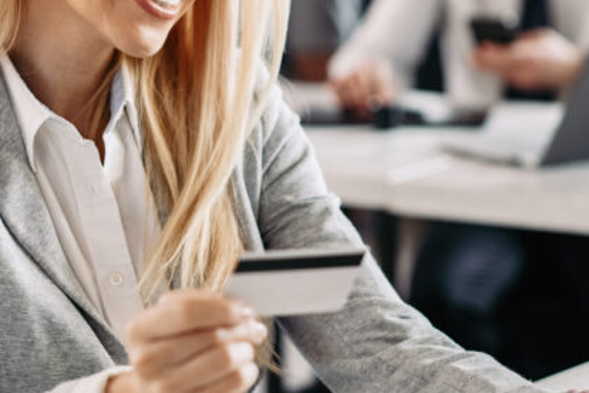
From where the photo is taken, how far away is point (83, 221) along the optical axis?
138cm

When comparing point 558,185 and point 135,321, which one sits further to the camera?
point 558,185

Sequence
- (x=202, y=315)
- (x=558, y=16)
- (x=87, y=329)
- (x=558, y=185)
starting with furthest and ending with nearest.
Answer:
(x=558, y=16) > (x=558, y=185) > (x=87, y=329) > (x=202, y=315)

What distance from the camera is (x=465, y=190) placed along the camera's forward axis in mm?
2288

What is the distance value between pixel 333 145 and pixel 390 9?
0.79m

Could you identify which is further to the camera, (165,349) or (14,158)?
(14,158)

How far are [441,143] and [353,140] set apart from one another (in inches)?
7.1

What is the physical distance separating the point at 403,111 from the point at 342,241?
1.36 m

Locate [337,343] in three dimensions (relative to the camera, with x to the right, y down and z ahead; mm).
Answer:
(37, 124, 1335)

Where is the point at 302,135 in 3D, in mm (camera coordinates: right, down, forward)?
(8, -59, 1527)

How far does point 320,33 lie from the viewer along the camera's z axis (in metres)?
4.75

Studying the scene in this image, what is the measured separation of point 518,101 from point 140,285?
1.93 m

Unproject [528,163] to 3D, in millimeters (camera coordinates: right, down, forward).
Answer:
(358, -51, 2400)

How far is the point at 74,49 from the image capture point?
1408 millimetres

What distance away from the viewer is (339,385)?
4.36 feet

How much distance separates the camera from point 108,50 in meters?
1.43

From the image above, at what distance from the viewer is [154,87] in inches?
58.1

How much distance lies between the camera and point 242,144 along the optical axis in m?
1.42

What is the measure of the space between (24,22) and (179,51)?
16 centimetres

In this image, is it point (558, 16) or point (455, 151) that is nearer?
point (455, 151)

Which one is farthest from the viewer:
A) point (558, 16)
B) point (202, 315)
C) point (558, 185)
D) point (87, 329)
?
point (558, 16)

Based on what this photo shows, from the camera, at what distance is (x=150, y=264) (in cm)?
137

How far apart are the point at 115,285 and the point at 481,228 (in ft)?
5.22
